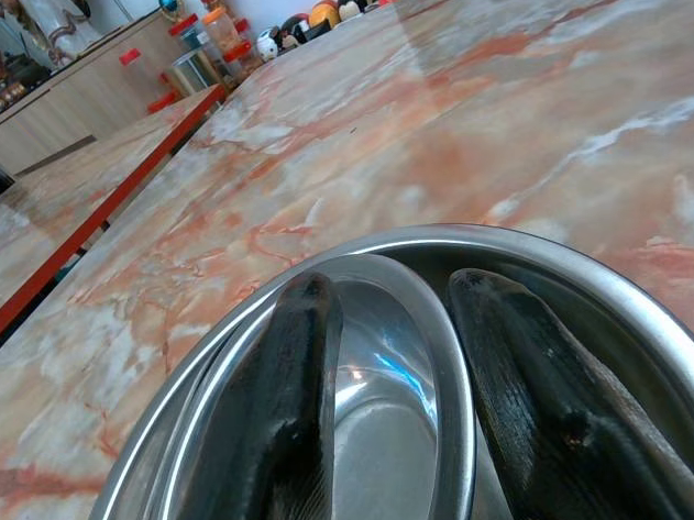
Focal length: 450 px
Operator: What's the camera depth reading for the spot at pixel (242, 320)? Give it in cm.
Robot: Depth: 17.7 centimeters.
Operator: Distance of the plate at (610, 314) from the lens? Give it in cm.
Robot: Its depth is about 10.9 centimeters.
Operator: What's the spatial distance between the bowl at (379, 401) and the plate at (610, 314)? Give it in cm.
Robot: The distance is about 7.8 centimeters.
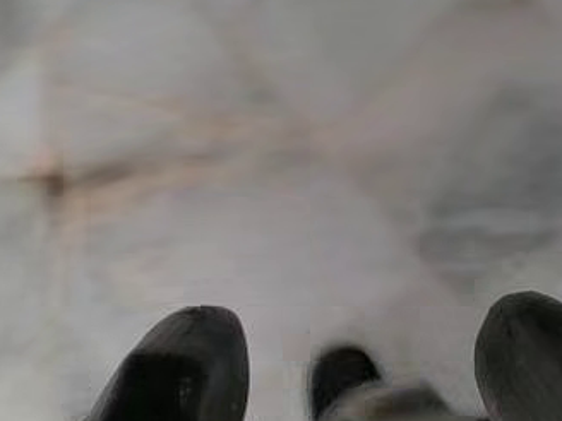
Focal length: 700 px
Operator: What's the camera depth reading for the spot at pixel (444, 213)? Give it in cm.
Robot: Depth: 67.8 centimeters.
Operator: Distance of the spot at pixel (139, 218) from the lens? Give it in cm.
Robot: Its depth is about 68.6 centimeters.
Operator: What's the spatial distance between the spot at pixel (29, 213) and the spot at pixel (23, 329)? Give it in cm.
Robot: The distance is about 11.5 centimeters.
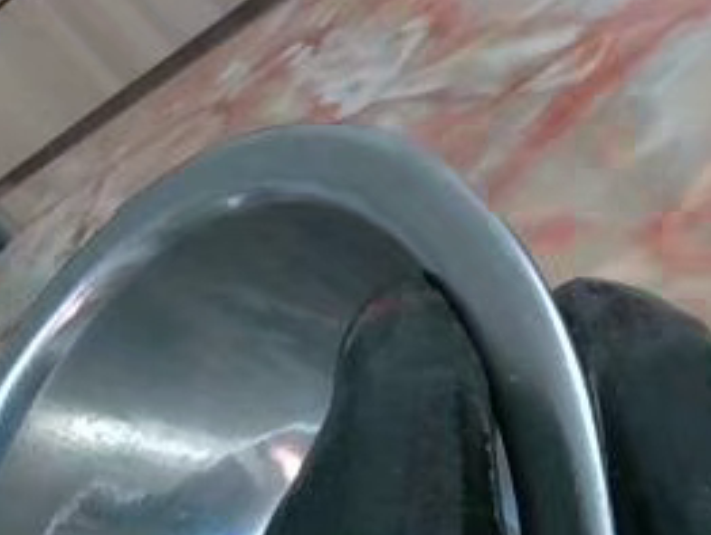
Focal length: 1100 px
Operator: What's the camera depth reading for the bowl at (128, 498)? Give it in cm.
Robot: Depth: 14.9 centimeters.
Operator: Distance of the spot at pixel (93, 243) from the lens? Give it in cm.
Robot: Its depth is about 14.4 centimeters.
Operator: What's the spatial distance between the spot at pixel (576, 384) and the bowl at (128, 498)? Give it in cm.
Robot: The distance is about 9.0 centimeters.
